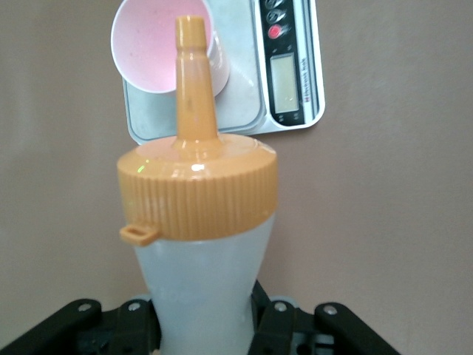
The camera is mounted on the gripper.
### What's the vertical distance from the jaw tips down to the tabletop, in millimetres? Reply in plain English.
The tips are 150mm up.

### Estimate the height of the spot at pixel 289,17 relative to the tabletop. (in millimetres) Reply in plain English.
Its height is 21mm.

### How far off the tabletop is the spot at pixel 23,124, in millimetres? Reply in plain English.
Its height is 0mm.

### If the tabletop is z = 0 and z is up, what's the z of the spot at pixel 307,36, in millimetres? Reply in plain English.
Its height is 20mm.

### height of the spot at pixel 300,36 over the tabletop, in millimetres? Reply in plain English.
Its height is 20mm.

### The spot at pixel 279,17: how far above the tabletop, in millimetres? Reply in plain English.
Its height is 21mm.

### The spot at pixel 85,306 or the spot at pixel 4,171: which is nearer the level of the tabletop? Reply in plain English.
It's the spot at pixel 4,171.

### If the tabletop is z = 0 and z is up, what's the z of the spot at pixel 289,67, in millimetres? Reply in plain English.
Its height is 20mm.

